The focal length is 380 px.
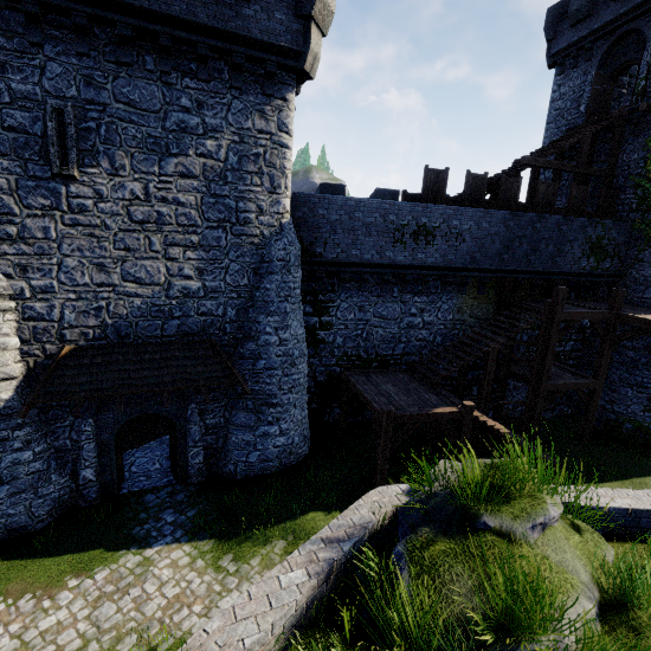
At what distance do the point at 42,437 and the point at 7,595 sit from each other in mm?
3929

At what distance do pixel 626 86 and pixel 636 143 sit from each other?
18.6 feet

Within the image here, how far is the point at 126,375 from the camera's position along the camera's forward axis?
11.3 metres

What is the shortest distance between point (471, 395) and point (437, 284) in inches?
249

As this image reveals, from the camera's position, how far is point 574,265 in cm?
1885

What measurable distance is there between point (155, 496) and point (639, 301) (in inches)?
909

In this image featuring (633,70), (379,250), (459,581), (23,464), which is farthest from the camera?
(633,70)

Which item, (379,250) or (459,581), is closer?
(459,581)

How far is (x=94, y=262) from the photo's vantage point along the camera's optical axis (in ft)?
35.4

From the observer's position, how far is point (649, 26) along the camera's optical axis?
18495 millimetres

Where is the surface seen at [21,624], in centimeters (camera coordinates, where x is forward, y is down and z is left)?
(845, 670, 683)

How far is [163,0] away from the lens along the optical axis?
31.7 feet

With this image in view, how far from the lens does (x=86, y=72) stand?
971cm

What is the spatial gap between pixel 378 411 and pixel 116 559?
27.8ft

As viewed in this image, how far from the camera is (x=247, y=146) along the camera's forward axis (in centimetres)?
1188

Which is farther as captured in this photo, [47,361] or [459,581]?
[47,361]

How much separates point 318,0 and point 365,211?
6.80m

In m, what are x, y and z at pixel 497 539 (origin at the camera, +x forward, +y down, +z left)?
(4.54, 2.50, -2.01)

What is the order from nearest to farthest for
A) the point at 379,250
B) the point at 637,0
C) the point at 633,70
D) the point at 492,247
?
1. the point at 379,250
2. the point at 492,247
3. the point at 637,0
4. the point at 633,70

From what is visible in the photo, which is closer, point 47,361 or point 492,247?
point 47,361

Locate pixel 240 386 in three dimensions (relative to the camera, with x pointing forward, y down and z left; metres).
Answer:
(12.55, 2.00, 2.83)

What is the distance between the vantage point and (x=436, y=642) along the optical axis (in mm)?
3493

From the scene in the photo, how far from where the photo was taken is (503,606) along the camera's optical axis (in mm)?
3730
